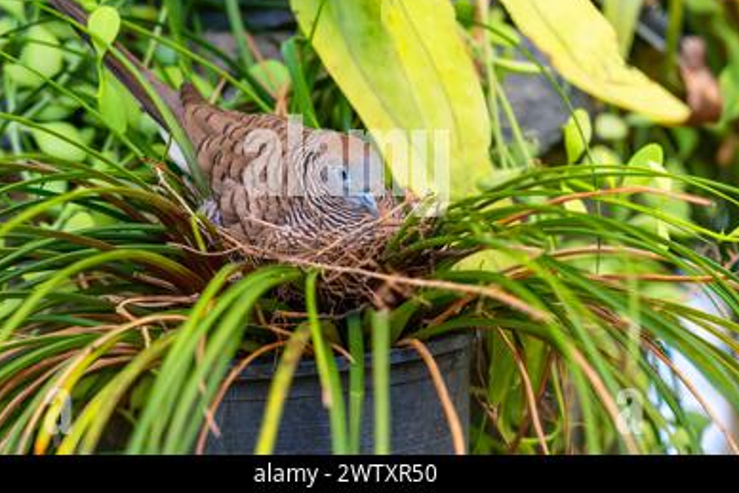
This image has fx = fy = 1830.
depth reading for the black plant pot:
81.1 centimetres
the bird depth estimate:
91.6 centimetres
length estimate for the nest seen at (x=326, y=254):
12.9 centimetres
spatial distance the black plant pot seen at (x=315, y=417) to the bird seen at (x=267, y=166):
15.6 centimetres
